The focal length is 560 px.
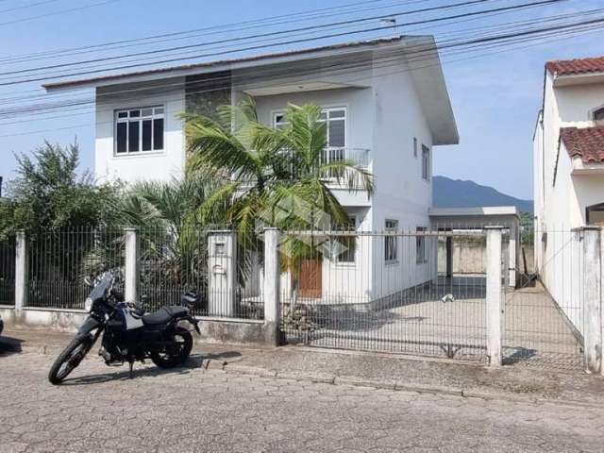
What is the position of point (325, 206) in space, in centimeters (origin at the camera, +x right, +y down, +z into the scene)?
(40, -35, 973)

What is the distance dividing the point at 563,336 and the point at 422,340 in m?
2.78

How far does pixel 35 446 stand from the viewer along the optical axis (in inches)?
186

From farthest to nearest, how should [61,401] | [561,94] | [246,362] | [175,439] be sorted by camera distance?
[561,94] → [246,362] → [61,401] → [175,439]

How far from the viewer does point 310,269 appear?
1001cm

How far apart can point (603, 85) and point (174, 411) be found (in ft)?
45.6

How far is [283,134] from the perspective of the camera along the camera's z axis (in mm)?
10109

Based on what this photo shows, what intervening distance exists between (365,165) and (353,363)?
8017 mm

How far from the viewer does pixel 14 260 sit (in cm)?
1148

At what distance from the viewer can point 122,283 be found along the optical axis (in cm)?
1022

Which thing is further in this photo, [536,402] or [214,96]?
[214,96]

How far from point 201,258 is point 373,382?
4.29m

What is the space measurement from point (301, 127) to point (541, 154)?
58.1ft

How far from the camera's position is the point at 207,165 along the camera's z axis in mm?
10320

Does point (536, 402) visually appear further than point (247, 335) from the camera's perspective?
No

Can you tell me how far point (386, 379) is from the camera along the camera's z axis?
23.4 feet

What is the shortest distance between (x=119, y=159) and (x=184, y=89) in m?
3.21

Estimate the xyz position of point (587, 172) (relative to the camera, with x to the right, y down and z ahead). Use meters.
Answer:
(5.06, -0.96, 9.91)

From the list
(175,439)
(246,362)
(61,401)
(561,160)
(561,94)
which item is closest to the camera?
(175,439)

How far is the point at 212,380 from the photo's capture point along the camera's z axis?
23.8ft

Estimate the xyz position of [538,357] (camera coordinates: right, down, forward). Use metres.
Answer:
(3.40, 1.88, 8.02)

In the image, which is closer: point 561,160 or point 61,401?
point 61,401

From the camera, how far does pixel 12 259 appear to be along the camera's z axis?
37.7 feet
